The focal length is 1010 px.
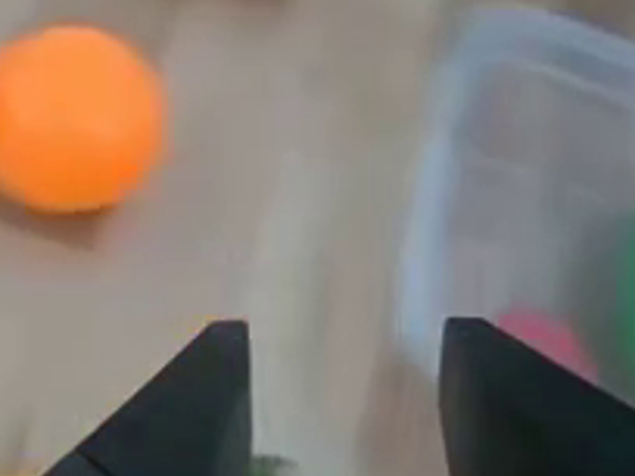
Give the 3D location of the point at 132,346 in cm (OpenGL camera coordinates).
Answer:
(-5.3, -3.0, -28.5)

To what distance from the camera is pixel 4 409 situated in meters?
0.267

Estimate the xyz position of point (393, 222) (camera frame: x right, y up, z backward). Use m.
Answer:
(0.024, 0.005, -0.326)

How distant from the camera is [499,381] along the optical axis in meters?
0.090

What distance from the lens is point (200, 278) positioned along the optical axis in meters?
0.299

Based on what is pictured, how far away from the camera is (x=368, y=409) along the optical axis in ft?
0.980

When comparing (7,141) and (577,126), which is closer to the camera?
(7,141)

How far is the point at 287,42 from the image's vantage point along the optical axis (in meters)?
0.342

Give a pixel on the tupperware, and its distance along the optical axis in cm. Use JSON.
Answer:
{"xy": [499, 51], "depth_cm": 30.9}

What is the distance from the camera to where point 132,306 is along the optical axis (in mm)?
289

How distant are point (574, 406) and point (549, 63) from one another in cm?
24.7

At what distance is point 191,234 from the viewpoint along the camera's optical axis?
303 millimetres

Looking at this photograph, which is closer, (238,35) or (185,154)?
(185,154)

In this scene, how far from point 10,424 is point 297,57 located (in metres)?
0.152

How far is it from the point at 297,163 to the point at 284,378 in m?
0.070

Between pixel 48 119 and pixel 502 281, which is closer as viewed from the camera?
pixel 48 119

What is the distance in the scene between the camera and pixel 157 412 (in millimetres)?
82
